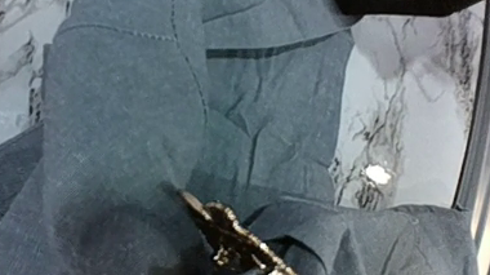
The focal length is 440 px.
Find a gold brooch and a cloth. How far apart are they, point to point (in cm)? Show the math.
Gold brooch: at (241, 252), depth: about 9.9 cm
Cloth: at (61, 243), depth: about 9.4 cm
Offset in the image plane: about 4.1 cm
Depth offset = 9.9 - 9.4 = 0.5 cm
Distance = sqrt(offset in the image plane^2 + depth offset^2) = sqrt(4.1^2 + 0.5^2) = 4.1 cm
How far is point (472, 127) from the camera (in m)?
0.303
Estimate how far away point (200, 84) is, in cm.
15.6
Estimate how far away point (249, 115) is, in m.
0.219
